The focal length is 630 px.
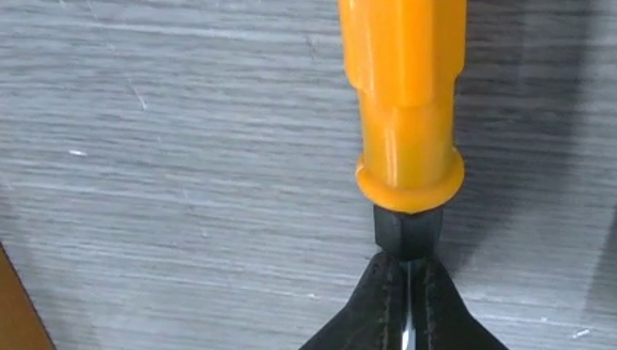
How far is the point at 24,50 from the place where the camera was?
0.140m

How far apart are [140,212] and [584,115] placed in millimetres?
107

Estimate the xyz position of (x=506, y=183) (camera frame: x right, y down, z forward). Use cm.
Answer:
(4.0, 0.2, 12.2)

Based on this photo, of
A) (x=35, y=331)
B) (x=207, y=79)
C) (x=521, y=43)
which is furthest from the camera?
(x=35, y=331)

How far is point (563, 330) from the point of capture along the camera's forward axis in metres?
0.144

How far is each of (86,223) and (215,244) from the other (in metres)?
0.034

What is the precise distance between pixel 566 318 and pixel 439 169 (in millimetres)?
66

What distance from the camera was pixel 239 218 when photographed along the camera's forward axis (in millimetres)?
153

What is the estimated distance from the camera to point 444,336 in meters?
0.092

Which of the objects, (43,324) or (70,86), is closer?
(70,86)

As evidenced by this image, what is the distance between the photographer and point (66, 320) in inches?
8.11

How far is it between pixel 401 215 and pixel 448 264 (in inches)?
1.54

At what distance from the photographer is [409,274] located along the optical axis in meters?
0.125

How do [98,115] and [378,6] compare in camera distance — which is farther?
[98,115]

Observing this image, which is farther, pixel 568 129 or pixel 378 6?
pixel 568 129

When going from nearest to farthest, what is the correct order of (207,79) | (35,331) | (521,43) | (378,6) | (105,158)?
(378,6) < (521,43) < (207,79) < (105,158) < (35,331)

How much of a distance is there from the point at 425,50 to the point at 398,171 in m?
0.023

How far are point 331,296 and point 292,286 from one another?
1.0 cm

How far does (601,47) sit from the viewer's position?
0.099 metres

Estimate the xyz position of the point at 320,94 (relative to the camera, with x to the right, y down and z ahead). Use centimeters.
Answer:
(0.3, -1.5, 12.3)

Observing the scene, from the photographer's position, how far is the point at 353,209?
0.459ft

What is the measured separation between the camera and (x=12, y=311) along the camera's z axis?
199 millimetres

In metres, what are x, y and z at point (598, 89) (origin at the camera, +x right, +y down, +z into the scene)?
(0.051, -0.015, 0.103)
